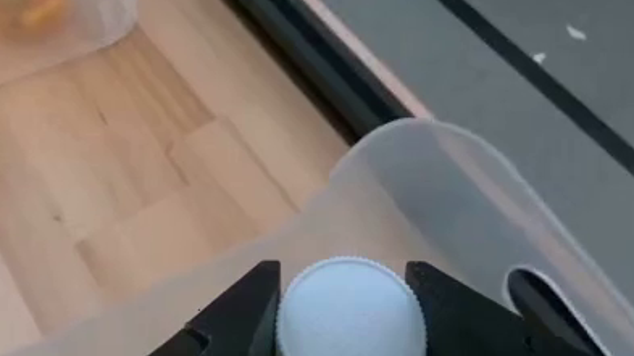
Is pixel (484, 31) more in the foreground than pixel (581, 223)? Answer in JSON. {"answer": false}
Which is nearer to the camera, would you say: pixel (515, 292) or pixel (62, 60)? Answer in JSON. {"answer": "pixel (515, 292)"}
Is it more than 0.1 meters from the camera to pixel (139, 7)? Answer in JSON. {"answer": true}
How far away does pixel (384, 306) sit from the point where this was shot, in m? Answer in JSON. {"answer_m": 0.090}
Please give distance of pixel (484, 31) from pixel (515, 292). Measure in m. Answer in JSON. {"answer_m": 1.341}
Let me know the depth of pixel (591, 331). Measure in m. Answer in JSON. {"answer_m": 0.111}
